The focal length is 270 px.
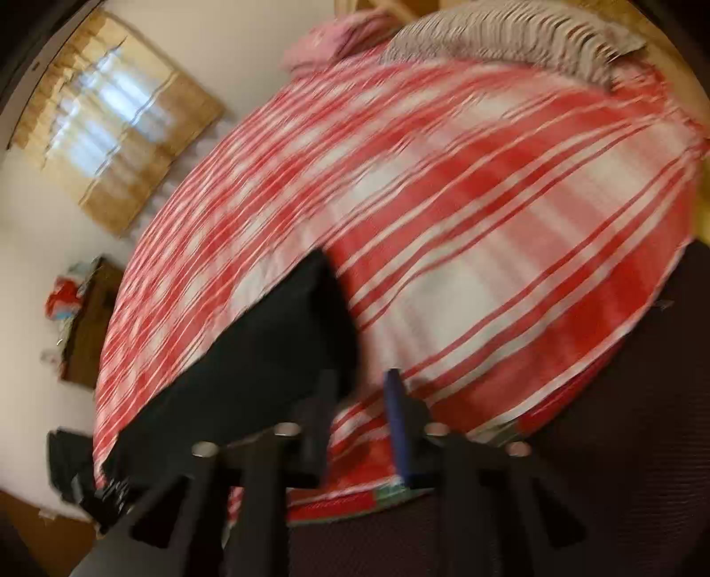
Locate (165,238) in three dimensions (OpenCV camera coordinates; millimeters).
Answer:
(-674, -236, 764)

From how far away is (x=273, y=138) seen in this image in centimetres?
58.9

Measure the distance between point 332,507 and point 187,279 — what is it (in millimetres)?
484

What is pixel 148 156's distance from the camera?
143.1 cm

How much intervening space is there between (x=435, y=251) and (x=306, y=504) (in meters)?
0.209

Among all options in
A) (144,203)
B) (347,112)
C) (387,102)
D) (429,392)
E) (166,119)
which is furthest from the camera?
(144,203)

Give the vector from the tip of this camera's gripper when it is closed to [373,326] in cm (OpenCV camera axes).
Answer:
(1.0, -2.3, 4.7)

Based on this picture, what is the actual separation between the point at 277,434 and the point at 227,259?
0.384 meters

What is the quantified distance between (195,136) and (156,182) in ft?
1.648

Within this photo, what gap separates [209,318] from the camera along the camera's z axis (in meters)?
0.345

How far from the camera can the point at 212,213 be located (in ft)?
1.813

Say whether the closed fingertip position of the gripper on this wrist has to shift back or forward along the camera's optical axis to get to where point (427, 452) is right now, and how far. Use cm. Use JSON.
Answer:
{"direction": "back", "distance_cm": 5.7}

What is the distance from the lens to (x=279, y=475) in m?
0.060

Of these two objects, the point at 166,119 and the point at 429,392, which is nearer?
the point at 429,392

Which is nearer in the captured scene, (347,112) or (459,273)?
(459,273)

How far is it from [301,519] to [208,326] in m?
0.279

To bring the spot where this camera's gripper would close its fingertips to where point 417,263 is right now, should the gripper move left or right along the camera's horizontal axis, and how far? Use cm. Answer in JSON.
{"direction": "right", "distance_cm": 4.0}

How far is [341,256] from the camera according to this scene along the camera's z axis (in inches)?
8.91

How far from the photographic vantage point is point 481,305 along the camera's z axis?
14.5 centimetres

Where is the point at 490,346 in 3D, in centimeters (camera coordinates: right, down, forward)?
(7.2, 2.2, 13.4)

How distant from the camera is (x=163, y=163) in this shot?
152.9 centimetres

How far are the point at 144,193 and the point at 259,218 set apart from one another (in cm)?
222.2

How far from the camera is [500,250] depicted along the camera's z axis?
0.151m

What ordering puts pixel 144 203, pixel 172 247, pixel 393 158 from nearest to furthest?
pixel 393 158 < pixel 172 247 < pixel 144 203

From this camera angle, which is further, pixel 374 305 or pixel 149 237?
pixel 149 237

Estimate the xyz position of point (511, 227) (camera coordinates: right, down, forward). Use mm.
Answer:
(102, -51, 153)

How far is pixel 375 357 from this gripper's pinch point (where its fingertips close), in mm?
36
